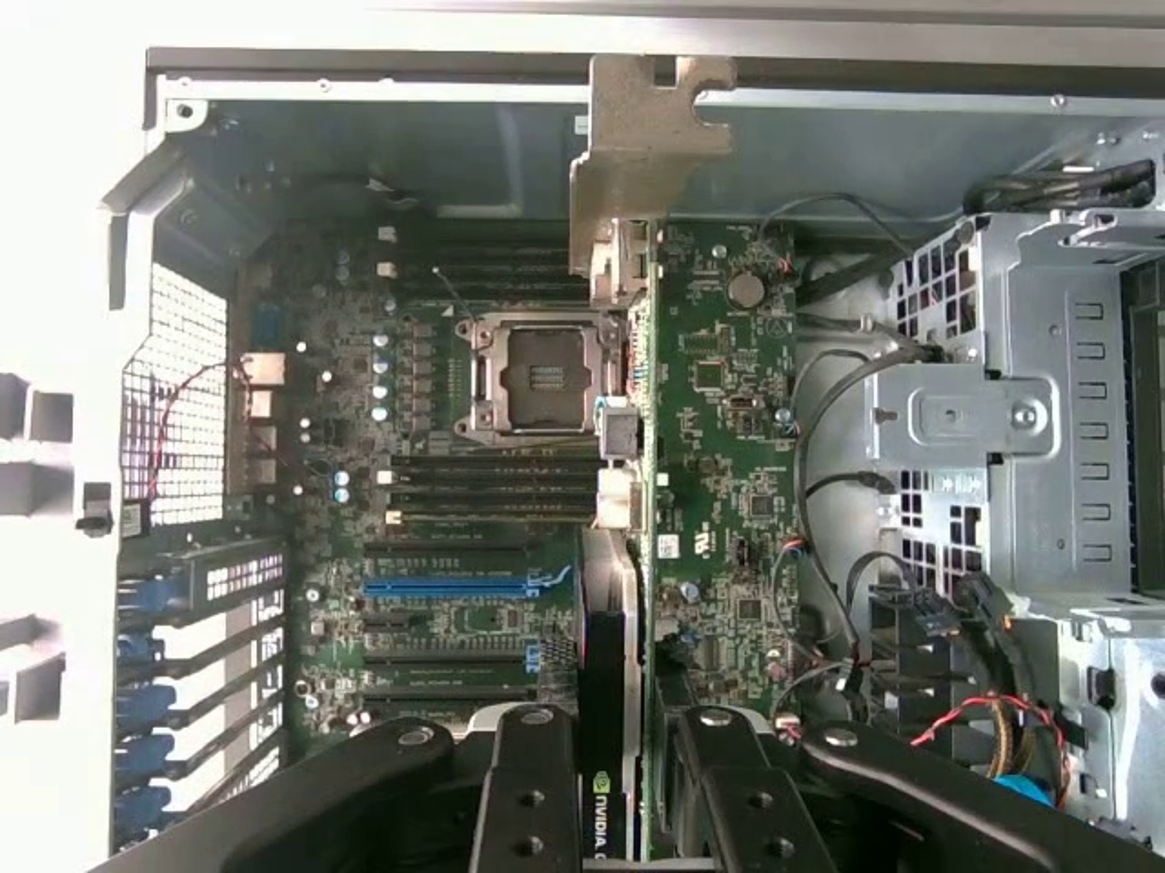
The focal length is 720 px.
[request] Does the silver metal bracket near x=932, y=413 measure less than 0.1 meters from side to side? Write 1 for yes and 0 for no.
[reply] 1
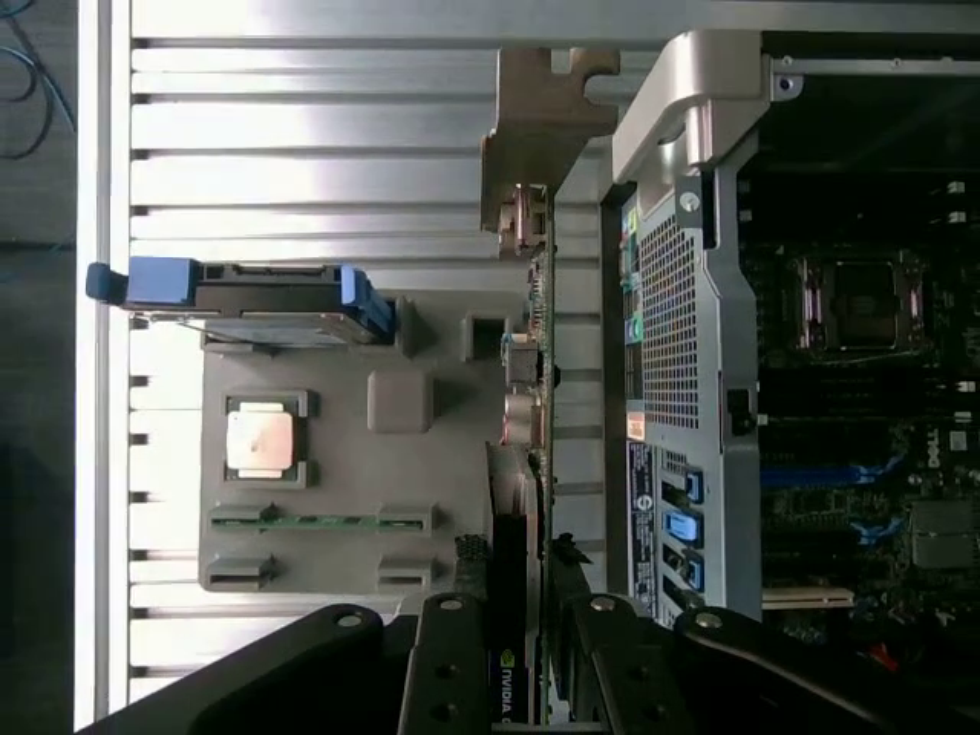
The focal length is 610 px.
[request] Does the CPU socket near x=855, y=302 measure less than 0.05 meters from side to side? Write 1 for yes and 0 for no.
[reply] 0
